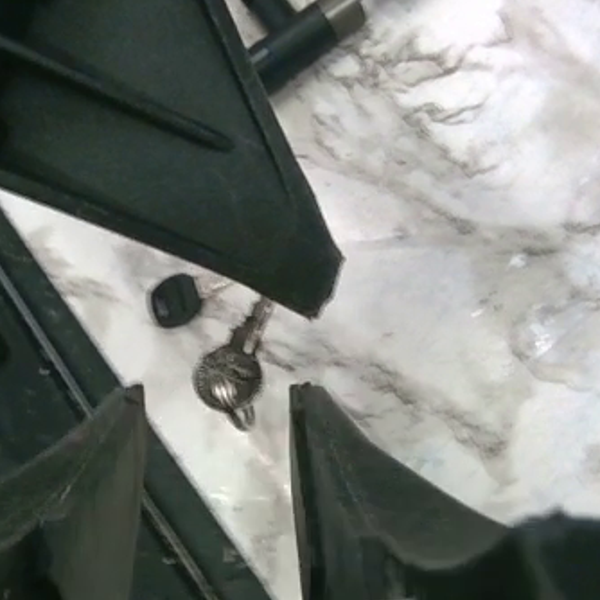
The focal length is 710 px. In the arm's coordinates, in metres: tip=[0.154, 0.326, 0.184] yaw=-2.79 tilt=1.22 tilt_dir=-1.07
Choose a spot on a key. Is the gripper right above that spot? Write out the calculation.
Key: pixel (178, 297)
Spot straight below the gripper: (229, 404)
Error right in the image ≈ -0.100 m
Error up in the image ≈ 0.090 m
Image right, in the arm's axes = (cos(yaw), sin(yaw)) = (cos(-2.79), sin(-2.79)) = (-0.939, -0.344)
Image up, in the arm's axes = (-sin(yaw), cos(yaw)) = (0.344, -0.939)
Move = error right · image right + error up · image up = -0.100 · (-0.939, -0.344) + 0.090 · (0.344, -0.939) = (0.125, -0.050) m
Target = tip + move = (0.154, 0.326) + (0.125, -0.050) = (0.279, 0.276) m
Length of the move = √(0.125² + (-0.050)²) = 0.135 m
Lined up (within 0.02 m)? 0.135 ≥ 0.02, so no
